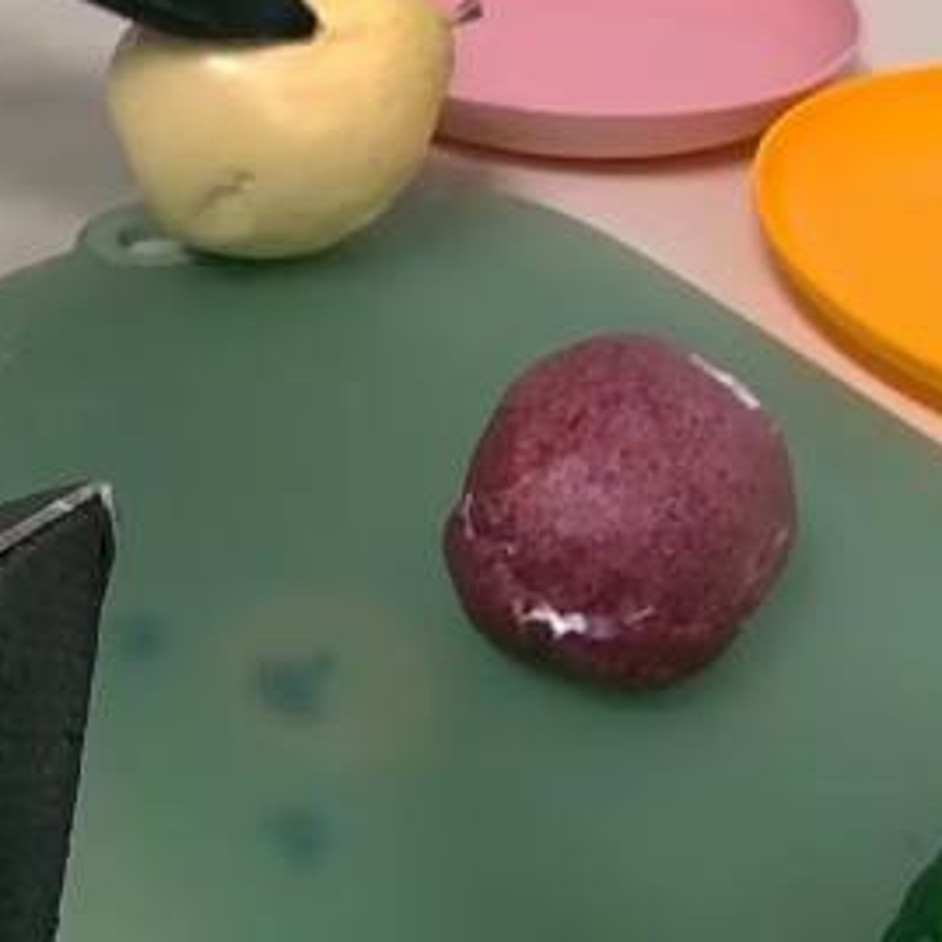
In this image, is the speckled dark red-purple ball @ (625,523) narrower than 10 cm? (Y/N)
Y

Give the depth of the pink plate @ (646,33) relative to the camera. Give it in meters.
0.476 m

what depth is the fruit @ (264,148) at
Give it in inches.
11.9 in

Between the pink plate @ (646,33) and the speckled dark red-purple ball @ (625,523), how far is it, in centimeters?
30.3 cm

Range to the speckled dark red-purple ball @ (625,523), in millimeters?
217 mm

